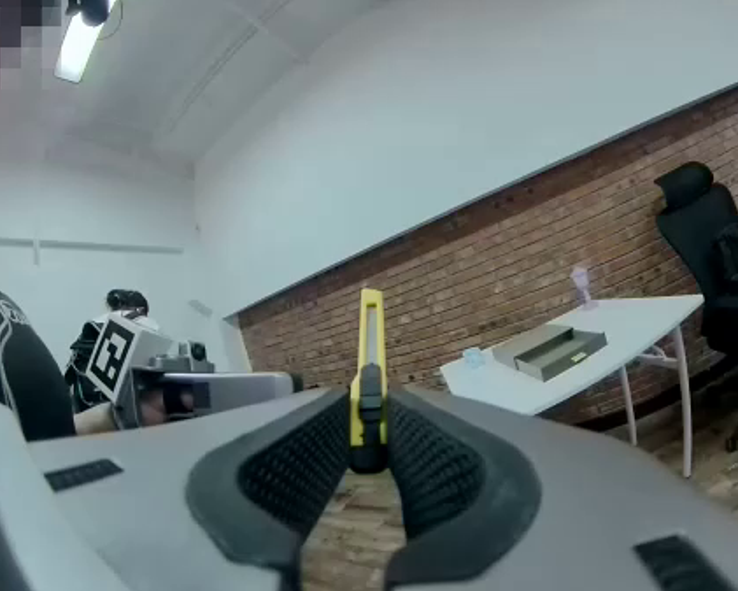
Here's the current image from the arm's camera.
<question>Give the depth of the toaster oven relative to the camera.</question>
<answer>I can't spot any toaster oven.</answer>
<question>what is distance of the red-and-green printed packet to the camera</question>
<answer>I'd need a view that shows the red-and-green printed packet, and this one doesn't.</answer>
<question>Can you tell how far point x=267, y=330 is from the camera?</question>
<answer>The camera sees point x=267, y=330 at a depth of 81.7 inches.</answer>
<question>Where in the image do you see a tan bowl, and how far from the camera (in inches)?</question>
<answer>This photo doesn't show any tan bowl.</answer>
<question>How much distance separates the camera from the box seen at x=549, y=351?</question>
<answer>Relative to the camera, the box seen at x=549, y=351 sits at a depth of 29.4 inches.</answer>
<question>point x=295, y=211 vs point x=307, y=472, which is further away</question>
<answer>Out of point x=295, y=211 and point x=307, y=472, the one further from the camera is point x=295, y=211.</answer>
